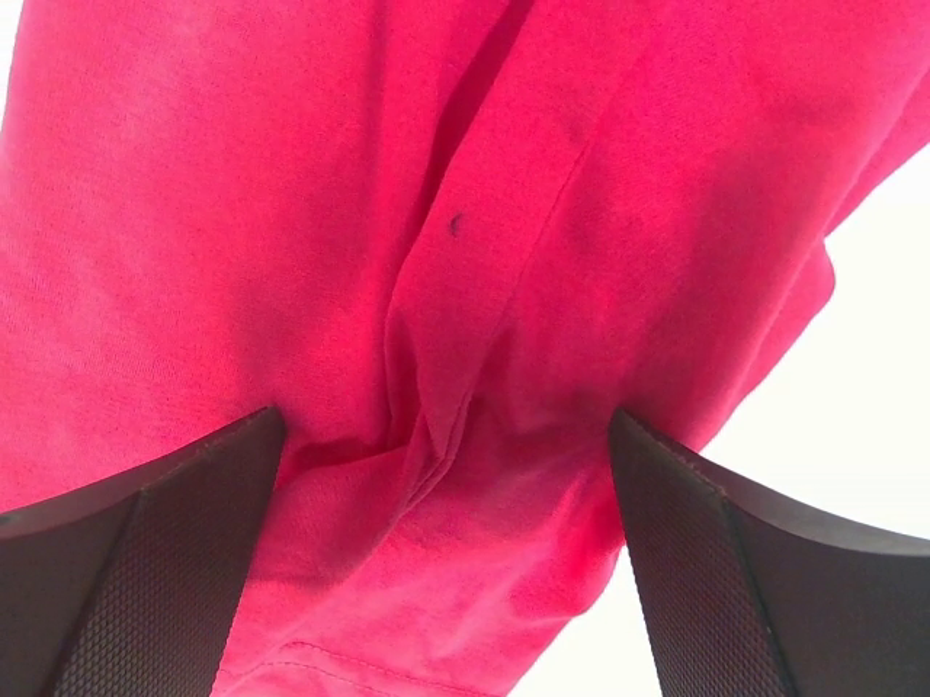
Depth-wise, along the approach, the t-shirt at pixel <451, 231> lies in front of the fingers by 11 mm.
